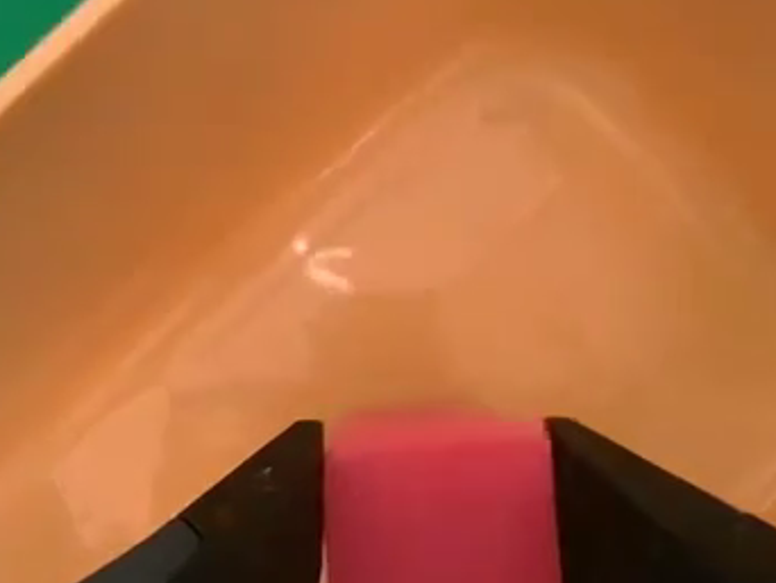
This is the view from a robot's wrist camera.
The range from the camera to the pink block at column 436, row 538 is 9.3 cm.
